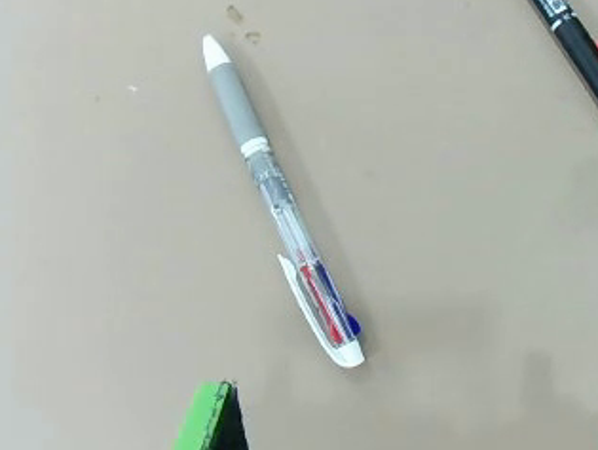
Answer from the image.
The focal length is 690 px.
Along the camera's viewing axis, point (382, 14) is 26 centimeters out.
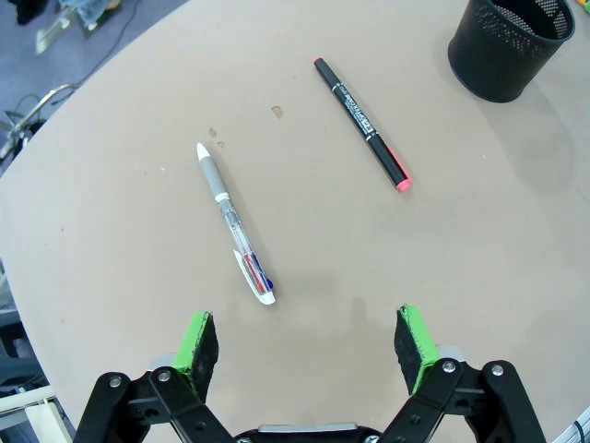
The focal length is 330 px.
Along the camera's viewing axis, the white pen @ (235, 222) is 25 centimeters out.
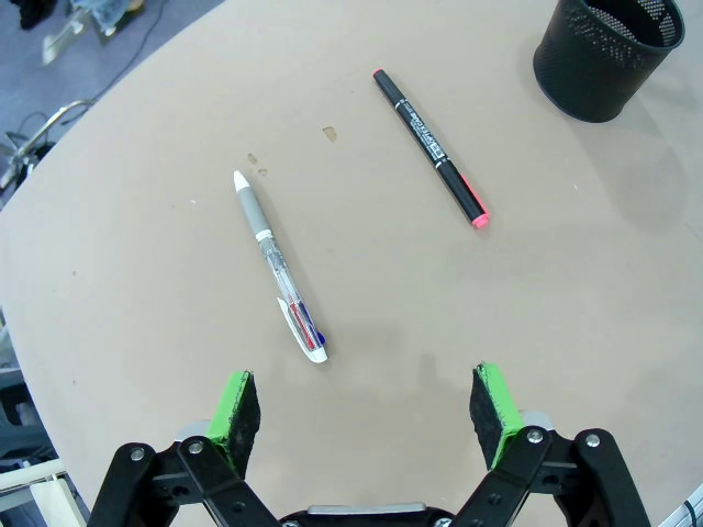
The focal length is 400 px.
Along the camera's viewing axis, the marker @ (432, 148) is 25 centimeters out.
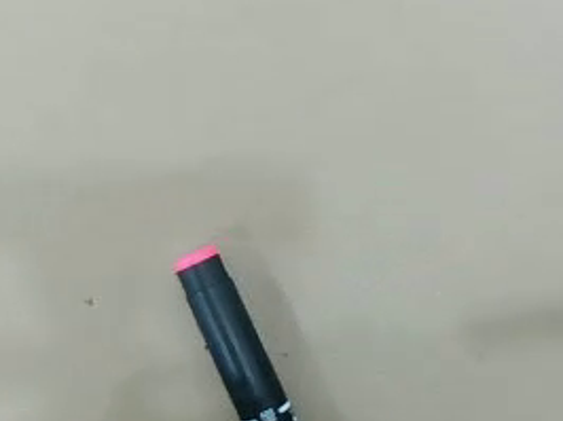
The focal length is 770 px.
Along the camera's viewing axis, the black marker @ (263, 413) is 14 centimeters out.
